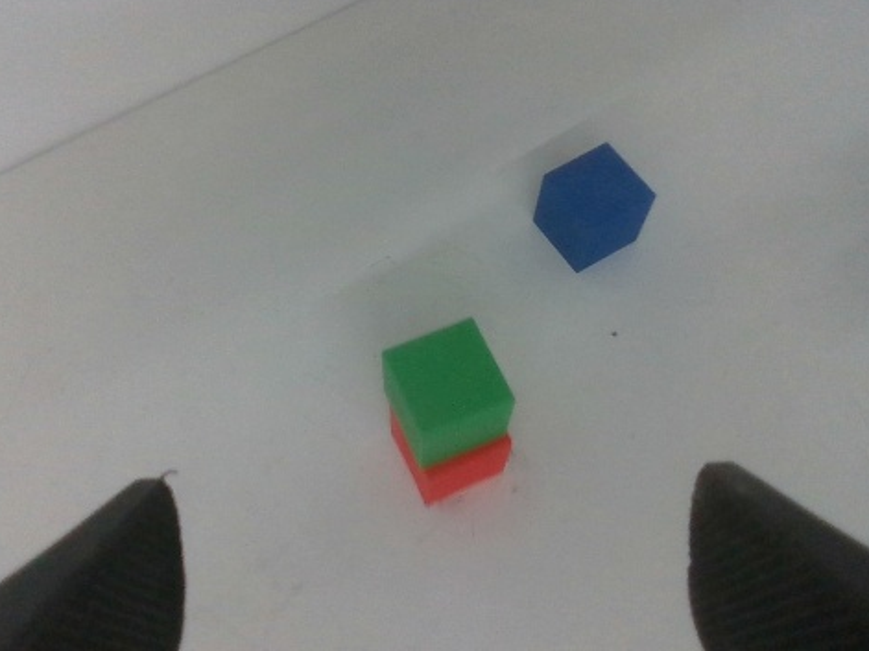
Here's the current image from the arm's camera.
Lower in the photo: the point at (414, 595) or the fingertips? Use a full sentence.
In the photo, the point at (414, 595) appears lower than the fingertips.
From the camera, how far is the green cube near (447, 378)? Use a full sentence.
The green cube near (447, 378) sits 0.393 m from the camera.
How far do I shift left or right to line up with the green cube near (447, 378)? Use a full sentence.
Lining my fingers up with the green cube near (447, 378) takes a sideways move of 0.015 m right.
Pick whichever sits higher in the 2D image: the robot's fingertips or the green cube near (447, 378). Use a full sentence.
In the 2D image, the green cube near (447, 378) appears higher than the robot's fingertips.
